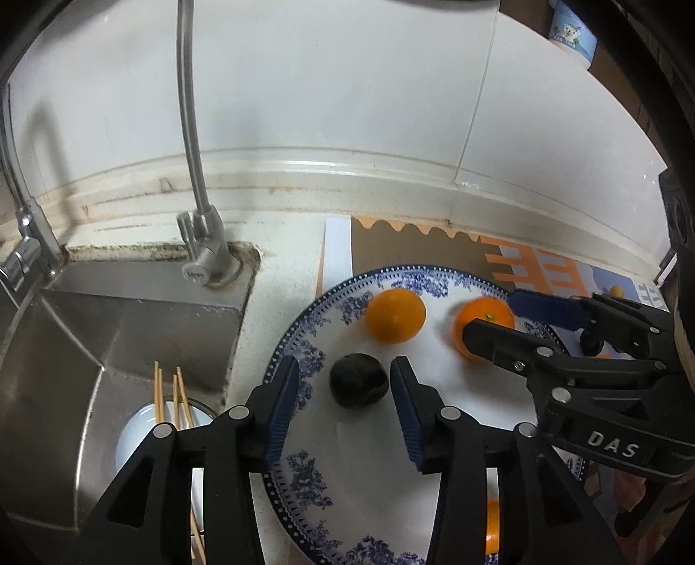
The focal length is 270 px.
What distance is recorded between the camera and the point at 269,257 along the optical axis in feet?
0.669

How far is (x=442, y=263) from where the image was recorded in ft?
0.698

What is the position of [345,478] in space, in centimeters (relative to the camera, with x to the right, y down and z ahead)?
(0.1, 8.4, 10.1)

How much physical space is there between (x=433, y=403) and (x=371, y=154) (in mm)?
220

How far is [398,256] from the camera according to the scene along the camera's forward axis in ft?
0.692

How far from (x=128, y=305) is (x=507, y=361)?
10.73 inches

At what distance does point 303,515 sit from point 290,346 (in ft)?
0.284

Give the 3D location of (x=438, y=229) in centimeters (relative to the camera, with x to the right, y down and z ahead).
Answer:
(9.1, -6.3, 24.0)

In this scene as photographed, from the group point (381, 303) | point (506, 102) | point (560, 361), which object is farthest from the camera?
point (506, 102)

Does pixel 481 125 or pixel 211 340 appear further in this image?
pixel 481 125

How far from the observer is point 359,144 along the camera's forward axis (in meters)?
0.217

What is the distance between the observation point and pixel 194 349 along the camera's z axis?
0.162 meters

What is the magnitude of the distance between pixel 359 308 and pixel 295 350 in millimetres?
48

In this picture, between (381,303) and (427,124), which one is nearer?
(381,303)

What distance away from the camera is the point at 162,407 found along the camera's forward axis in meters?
0.129

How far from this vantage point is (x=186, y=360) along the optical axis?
0.156 m

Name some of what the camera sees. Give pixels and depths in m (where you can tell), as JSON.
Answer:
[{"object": "smoother yellow-orange fruit", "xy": [395, 315], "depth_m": 0.142}, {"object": "steel sink", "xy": [109, 330]}, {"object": "tabletop", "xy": [287, 244], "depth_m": 0.216}, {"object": "dark round fruit", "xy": [359, 386], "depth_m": 0.113}, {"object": "blue-and-white plate", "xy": [313, 348], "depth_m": 0.142}]

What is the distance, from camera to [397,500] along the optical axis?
0.096 metres
